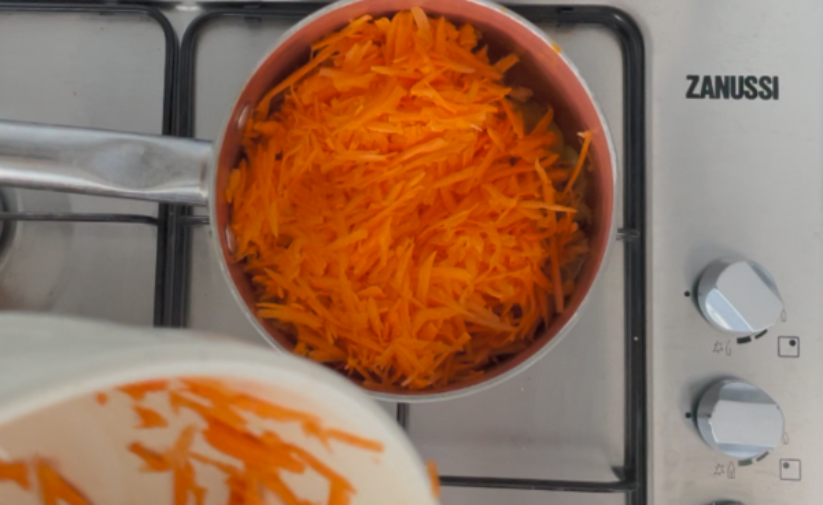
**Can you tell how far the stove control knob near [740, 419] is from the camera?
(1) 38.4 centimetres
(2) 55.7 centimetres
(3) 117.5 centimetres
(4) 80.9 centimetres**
(1)

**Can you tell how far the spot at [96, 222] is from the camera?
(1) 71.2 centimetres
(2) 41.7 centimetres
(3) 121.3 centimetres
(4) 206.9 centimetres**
(2)

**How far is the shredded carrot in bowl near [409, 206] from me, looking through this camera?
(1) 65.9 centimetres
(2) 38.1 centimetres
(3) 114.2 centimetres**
(2)

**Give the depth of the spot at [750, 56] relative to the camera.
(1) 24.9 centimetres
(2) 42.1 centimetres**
(2)

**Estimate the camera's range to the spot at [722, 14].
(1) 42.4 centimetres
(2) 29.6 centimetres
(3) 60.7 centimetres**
(1)

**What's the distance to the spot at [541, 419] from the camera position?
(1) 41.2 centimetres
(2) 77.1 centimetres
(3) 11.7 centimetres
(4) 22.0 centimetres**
(1)

